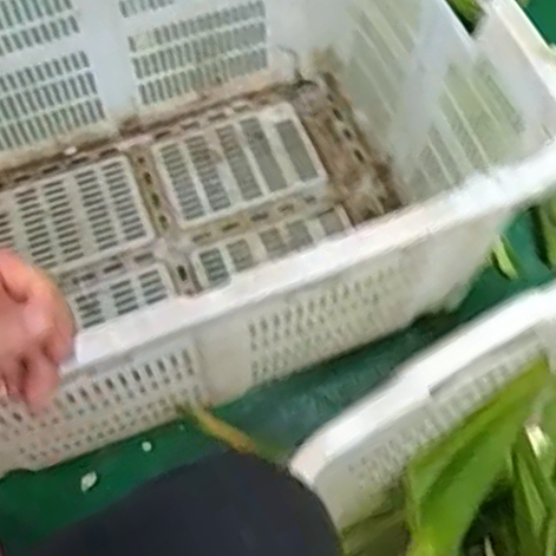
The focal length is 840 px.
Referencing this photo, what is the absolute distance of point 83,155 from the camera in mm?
1077

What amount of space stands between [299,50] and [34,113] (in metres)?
0.35

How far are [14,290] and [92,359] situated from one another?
201 millimetres

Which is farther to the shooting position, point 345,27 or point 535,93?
point 345,27

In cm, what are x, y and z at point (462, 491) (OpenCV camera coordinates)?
(16.8, 19.1, 80.3)

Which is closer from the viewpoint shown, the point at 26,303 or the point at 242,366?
the point at 26,303

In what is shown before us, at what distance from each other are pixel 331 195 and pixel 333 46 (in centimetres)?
21.4

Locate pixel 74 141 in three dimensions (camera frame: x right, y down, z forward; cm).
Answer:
(-26.5, -17.9, 107.3)

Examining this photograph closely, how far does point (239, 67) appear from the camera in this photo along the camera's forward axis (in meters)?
1.09

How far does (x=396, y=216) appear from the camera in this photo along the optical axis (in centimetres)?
63.0

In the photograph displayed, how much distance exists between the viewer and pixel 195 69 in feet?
3.51

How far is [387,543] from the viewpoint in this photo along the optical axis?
88.2cm

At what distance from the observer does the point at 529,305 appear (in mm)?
691

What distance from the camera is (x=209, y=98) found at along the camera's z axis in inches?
43.83

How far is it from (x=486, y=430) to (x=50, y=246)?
1.805ft

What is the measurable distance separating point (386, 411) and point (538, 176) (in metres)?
0.22

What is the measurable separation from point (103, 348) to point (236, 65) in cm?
59.0

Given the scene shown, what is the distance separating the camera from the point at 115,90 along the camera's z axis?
1051 mm

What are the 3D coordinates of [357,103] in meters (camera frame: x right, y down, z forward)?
(0.110, -0.244, 1.147)

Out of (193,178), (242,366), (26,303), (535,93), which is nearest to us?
(26,303)

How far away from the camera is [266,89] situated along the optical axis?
1.11 meters

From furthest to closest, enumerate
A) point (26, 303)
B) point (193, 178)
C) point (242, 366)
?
1. point (193, 178)
2. point (242, 366)
3. point (26, 303)

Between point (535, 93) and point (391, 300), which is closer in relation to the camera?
point (535, 93)
